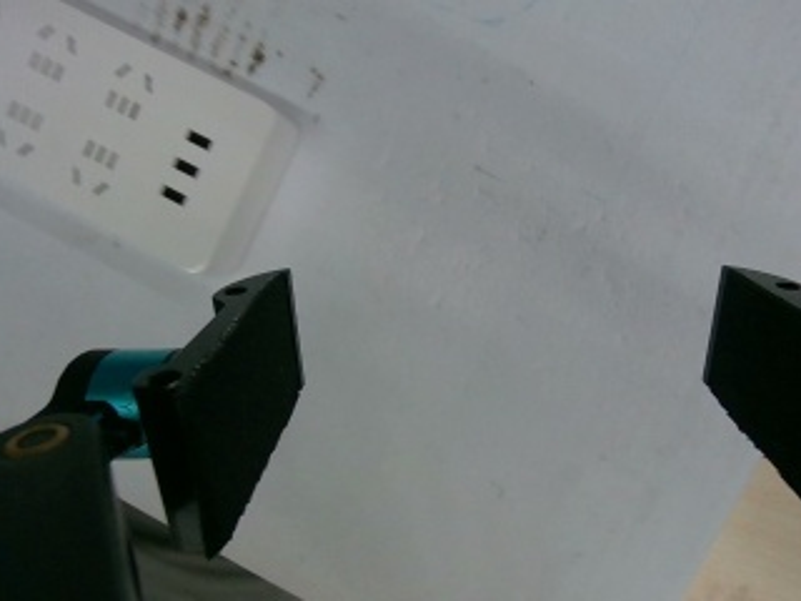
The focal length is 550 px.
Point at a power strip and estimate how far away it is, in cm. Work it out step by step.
Pixel: (151, 151)
Opposite edges: (46, 200), (127, 37)
Apparent span = sqrt((127 - 46)**2 + (200 - 37)**2) = 182 px
True span ~ 8.5 cm
Distance = focal length * true span / apparent span = 550 * 8.5 / 182 = 25.7 cm
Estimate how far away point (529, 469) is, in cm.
26.6
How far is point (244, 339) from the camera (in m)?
0.082
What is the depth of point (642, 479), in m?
0.261
